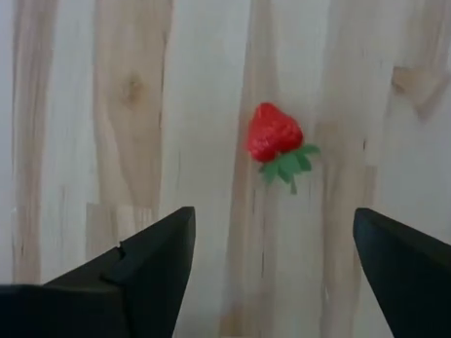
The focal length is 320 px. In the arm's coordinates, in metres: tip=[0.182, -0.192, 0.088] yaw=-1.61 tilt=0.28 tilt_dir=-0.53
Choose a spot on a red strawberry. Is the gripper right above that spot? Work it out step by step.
Red strawberry: pixel (273, 133)
Going straight down, the gripper lands at: (245, 182)
Gap right in the picture ≈ 0.012 m
Gap up in the picture ≈ 0.029 m
Picture right, in the arm's axes = (cos(yaw), sin(yaw)) = (cos(-1.61), sin(-1.61)) = (-0.039, -0.999)
Picture up, in the arm's axes = (-sin(yaw), cos(yaw)) = (0.999, -0.039)
Move = gap right × picture right + gap up × picture up = 0.012 × (-0.039, -0.999) + 0.029 × (0.999, -0.039) = (0.029, -0.013) m
New position = tip + move = (0.182, -0.192) + (0.029, -0.013) = (0.211, -0.205) m
Distance to move = √(0.029² + (-0.013)²) = 0.032 m
Lined up (within 0.02 m)? 0.032 ≥ 0.02, so no
